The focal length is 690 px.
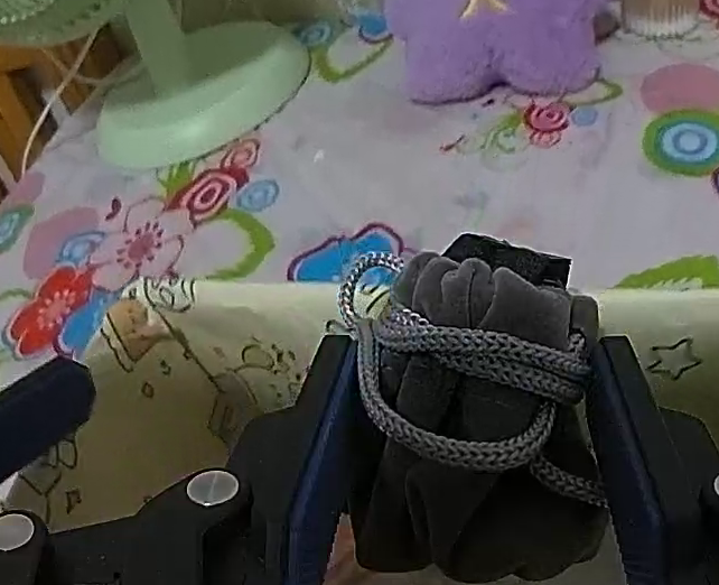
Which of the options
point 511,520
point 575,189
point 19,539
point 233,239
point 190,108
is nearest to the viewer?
point 19,539

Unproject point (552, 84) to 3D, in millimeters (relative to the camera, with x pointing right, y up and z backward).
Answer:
(110, 119, -372)

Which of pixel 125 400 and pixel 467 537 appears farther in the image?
pixel 125 400

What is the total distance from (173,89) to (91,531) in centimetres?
43.7

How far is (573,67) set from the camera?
0.367m

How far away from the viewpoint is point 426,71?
39.1 cm

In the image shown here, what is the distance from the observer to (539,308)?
109 millimetres

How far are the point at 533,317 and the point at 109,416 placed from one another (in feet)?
0.454

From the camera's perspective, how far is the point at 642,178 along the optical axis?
316 mm

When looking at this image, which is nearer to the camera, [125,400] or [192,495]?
[192,495]

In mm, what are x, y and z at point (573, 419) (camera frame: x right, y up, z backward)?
(34, -21, -108)

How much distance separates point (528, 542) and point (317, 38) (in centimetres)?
47.6

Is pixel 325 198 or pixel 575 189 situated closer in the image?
pixel 575 189

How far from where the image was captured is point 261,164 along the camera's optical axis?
0.415 metres

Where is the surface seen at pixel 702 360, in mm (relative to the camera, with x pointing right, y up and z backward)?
(84, -19, -156)

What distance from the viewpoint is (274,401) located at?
22.6 cm

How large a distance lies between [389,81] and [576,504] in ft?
1.237

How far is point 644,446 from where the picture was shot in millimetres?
85

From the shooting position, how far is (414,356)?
0.110 metres

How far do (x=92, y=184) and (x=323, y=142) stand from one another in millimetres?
175

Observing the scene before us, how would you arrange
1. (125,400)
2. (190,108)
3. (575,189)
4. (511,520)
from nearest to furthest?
(511,520), (125,400), (575,189), (190,108)

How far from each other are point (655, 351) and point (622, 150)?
205 mm

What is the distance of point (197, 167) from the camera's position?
0.435 meters
